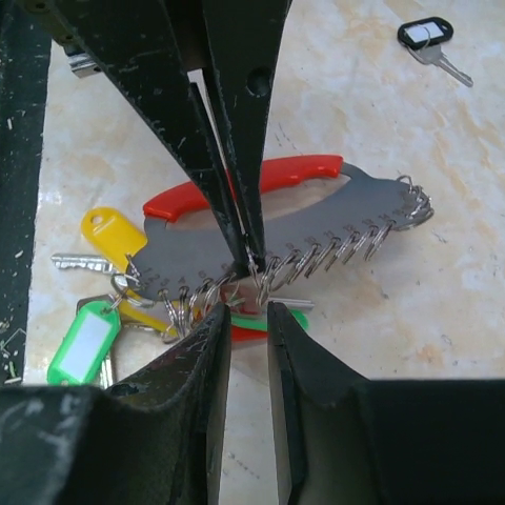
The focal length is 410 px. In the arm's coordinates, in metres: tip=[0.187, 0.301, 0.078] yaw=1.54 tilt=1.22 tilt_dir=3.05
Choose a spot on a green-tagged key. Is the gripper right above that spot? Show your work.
Green-tagged key: pixel (95, 328)
Spot straight below the gripper: (234, 333)
Offset right in the picture ≈ -0.064 m
Offset up in the picture ≈ 0.002 m
Picture right, in the arm's axes = (cos(yaw), sin(yaw)) = (cos(1.54), sin(1.54)) = (0.031, 1.000)
Picture up, in the arm's axes = (-sin(yaw), cos(yaw)) = (-1.000, 0.031)
Move = offset right * picture right + offset up * picture up = -0.064 * (0.031, 1.000) + 0.002 * (-1.000, 0.031) = (-0.004, -0.064) m
Goal = tip + move = (0.187, 0.301) + (-0.004, -0.064) = (0.183, 0.237) m
Distance to move = sqrt((-0.004)^2 + (-0.064)^2) = 0.064 m
Lined up (within 0.02 m)? 0.064 >= 0.02, so no
